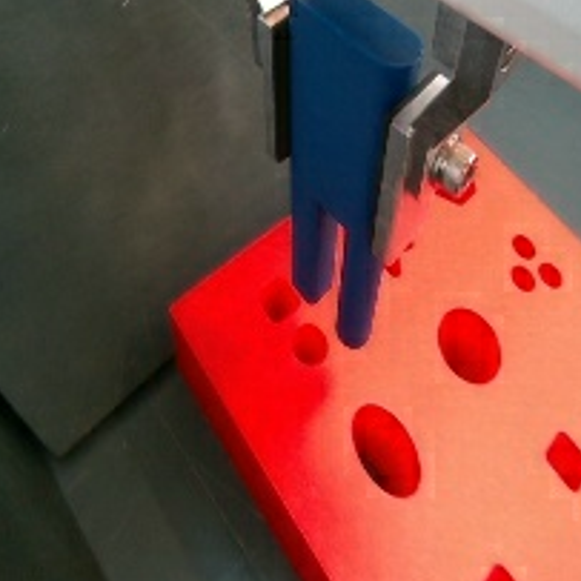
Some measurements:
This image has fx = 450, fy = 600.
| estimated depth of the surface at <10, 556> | 6.6 inches |
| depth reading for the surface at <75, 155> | 8.8 inches |
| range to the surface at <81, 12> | 8.6 inches |
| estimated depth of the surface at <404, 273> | 10.0 inches |
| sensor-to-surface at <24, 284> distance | 8.5 inches |
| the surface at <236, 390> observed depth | 8.4 inches |
